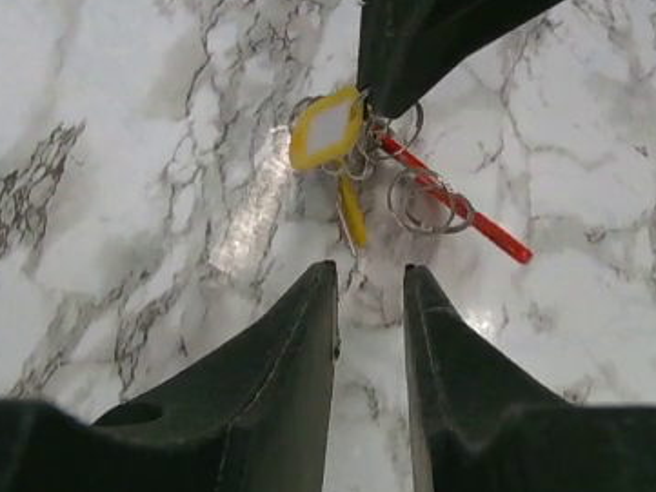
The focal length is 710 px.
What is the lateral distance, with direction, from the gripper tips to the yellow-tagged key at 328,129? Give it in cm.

left 1.6 centimetres

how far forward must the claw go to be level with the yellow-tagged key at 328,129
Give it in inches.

2.9 inches

